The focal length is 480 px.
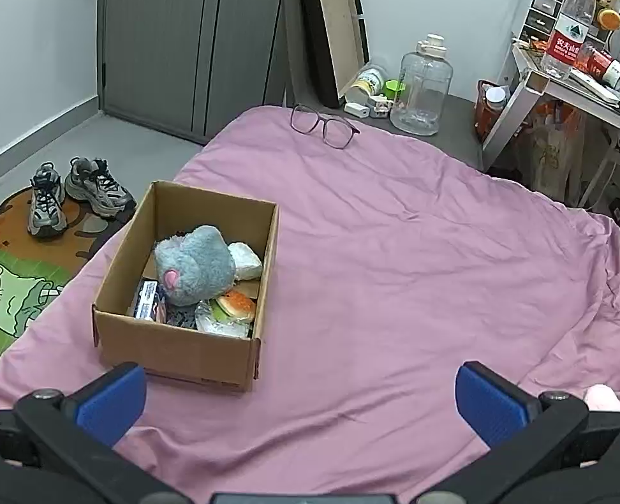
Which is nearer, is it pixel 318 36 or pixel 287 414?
pixel 287 414

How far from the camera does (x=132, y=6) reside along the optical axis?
1.449 m

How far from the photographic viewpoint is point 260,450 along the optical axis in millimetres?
415

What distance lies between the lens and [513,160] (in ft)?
4.418

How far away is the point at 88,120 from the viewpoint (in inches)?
66.64

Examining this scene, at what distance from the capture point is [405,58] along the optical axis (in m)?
0.980

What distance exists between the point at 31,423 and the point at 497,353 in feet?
1.799

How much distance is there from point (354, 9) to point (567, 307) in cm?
100.6

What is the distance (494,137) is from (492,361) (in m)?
0.651

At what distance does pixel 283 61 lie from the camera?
4.641 ft

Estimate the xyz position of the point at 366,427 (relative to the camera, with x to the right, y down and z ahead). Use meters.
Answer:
(0.056, 0.174, 0.449)

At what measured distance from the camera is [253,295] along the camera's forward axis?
1.820ft

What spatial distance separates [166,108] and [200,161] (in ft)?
3.456

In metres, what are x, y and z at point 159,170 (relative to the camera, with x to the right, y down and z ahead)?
(-0.507, -0.274, 1.531)

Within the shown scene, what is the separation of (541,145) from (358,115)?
0.502 metres

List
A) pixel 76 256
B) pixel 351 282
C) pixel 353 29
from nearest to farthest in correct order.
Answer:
pixel 351 282, pixel 76 256, pixel 353 29

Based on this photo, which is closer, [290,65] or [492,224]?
[492,224]

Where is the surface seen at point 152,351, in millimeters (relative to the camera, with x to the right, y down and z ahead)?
(-147, 94, 423)

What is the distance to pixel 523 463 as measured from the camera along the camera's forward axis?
6.8 centimetres

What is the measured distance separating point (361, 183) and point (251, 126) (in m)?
0.239

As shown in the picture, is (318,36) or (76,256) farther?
(76,256)

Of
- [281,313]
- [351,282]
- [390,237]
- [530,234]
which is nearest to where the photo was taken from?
[281,313]

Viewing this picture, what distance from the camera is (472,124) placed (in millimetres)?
1163
